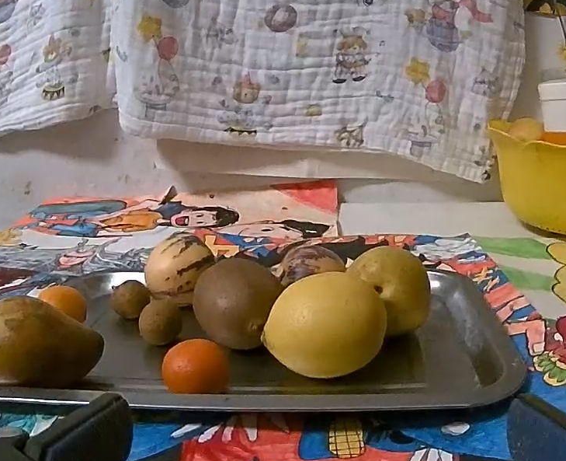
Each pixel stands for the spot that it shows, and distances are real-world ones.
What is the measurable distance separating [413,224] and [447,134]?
0.117m

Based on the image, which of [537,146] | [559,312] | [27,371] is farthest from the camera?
[537,146]

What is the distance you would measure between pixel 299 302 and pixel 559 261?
291mm

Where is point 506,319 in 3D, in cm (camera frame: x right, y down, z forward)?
(13.6, 5.3, 33.4)

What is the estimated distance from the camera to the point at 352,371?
28.8 centimetres

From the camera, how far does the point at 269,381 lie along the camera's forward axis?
0.301m

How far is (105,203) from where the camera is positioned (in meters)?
0.715

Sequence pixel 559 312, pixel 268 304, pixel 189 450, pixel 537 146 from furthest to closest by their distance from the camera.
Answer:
pixel 537 146 > pixel 559 312 > pixel 268 304 > pixel 189 450

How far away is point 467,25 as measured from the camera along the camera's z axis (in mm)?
590

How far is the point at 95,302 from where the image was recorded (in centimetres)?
42.4

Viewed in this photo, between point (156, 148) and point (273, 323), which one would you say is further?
point (156, 148)

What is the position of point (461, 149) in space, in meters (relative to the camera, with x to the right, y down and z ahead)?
(0.201, -0.093, 0.634)

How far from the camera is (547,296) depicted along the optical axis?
385mm

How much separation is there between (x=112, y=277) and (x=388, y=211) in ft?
1.076

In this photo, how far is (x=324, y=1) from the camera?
616 millimetres

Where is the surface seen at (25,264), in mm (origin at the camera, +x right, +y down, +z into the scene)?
(-237, 29, 496)

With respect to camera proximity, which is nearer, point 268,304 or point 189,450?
point 189,450

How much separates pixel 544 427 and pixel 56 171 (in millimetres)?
730

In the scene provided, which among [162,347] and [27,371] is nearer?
[27,371]

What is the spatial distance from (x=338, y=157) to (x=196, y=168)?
16.9 centimetres

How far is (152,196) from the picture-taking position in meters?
0.723

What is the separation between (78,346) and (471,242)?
1.169 ft

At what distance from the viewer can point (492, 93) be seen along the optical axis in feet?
1.996
